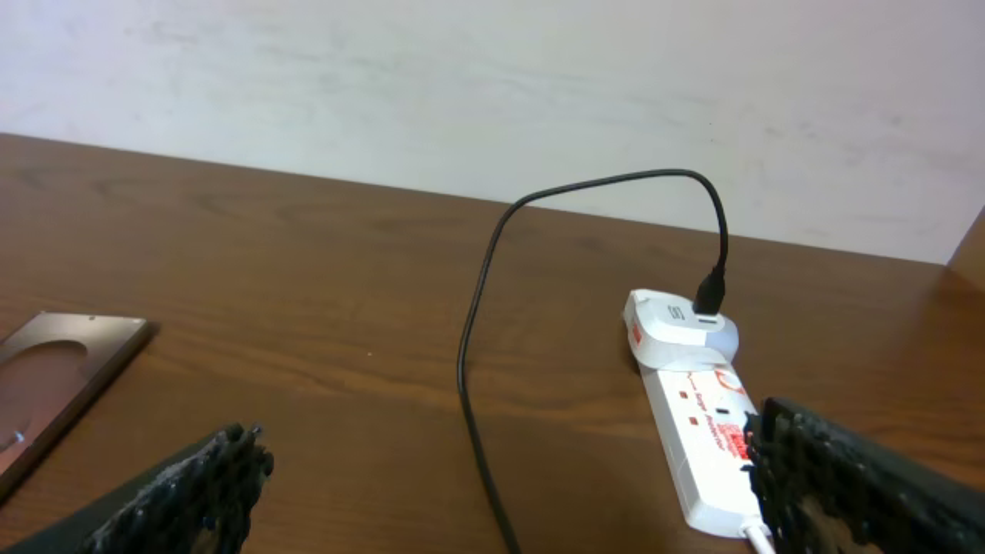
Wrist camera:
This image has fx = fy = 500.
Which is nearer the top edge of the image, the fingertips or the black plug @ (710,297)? the black plug @ (710,297)
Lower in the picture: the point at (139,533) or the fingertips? the point at (139,533)
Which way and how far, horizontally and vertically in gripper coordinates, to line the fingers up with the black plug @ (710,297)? right by 152 millimeters, down by 86 millimeters
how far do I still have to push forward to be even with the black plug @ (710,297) roughly 236 millimeters
